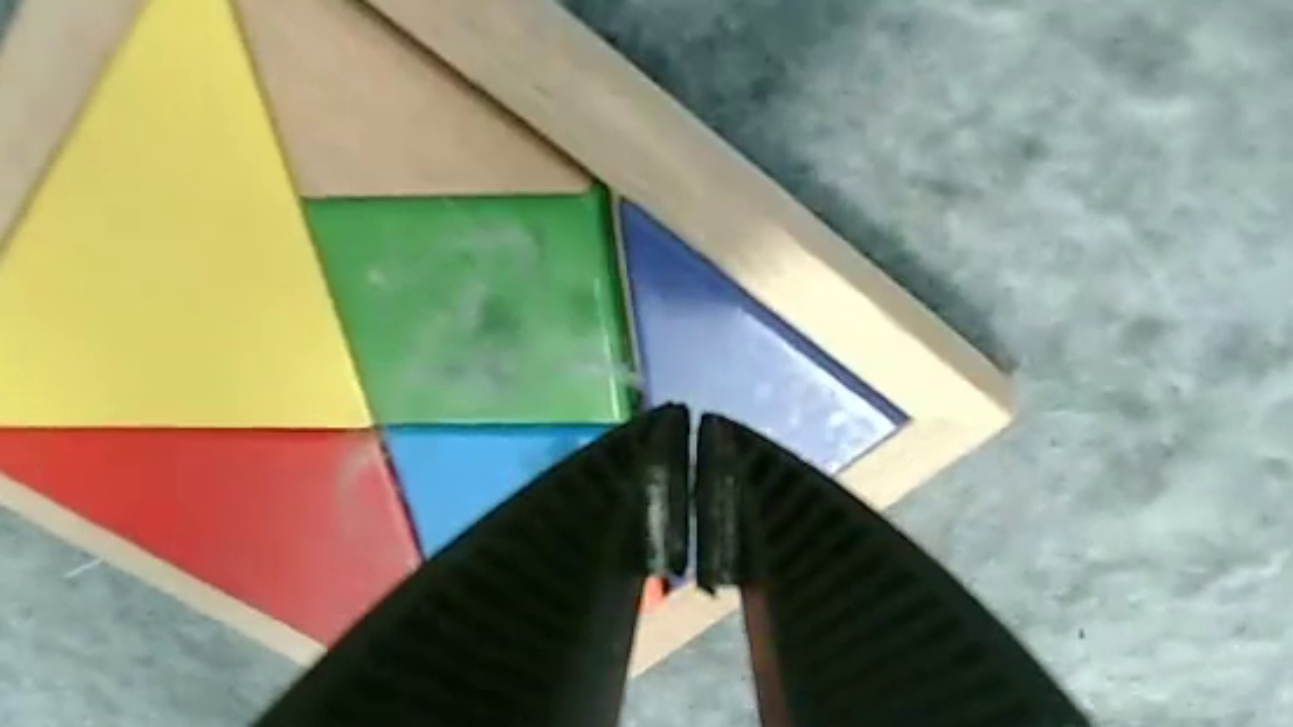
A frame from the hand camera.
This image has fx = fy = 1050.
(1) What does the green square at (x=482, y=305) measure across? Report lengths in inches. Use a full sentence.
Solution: From the image, the width of the green square at (x=482, y=305) is estimated at 1.5 in.
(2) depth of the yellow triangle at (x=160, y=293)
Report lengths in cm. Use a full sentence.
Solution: Relative to the camera, the yellow triangle at (x=160, y=293) sits at a depth of 13.4 cm.
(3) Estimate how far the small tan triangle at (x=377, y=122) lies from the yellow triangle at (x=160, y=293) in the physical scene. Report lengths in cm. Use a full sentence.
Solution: The straight-line distance between the yellow triangle at (x=160, y=293) and the small tan triangle at (x=377, y=122) is 3.9 cm.
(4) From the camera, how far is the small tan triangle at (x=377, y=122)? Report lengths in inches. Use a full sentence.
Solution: The depth of the small tan triangle at (x=377, y=122) is 4.8 in.
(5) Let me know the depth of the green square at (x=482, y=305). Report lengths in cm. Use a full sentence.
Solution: The estimated depth of the green square at (x=482, y=305) from the camera is 13.4 cm.
